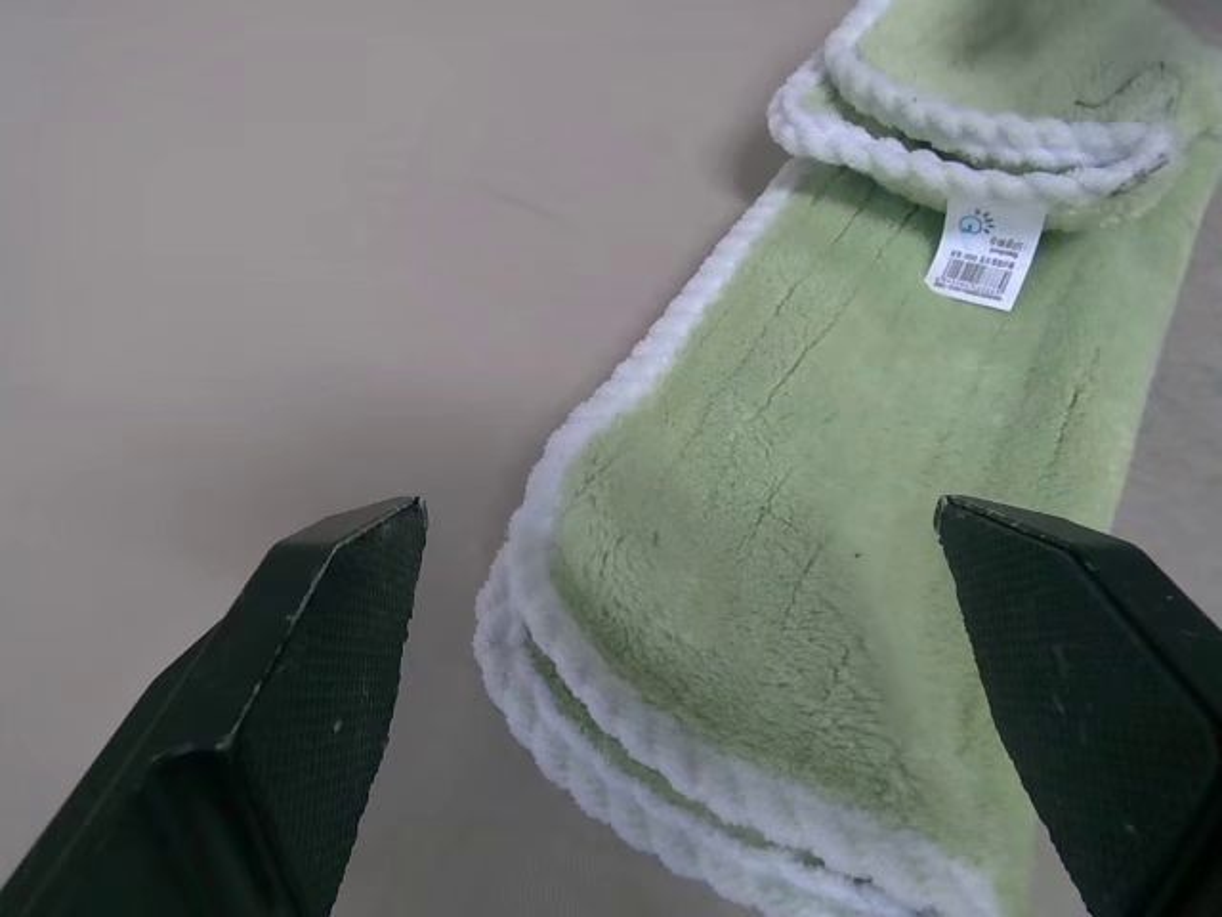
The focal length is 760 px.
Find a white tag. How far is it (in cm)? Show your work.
Pixel: (990, 237)
Opposite edges: (970, 301), (999, 202)
Size in pixels = sqrt((999 - 970)^2 + (301 - 202)^2) = 103 px
Real size ≈ 2.4 cm
Distance from the camera = focal length * real size / size in pixels = 760 * 2.4 / 103 = 17.7 cm
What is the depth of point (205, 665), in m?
0.06
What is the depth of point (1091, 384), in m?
0.17
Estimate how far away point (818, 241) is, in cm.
19.7
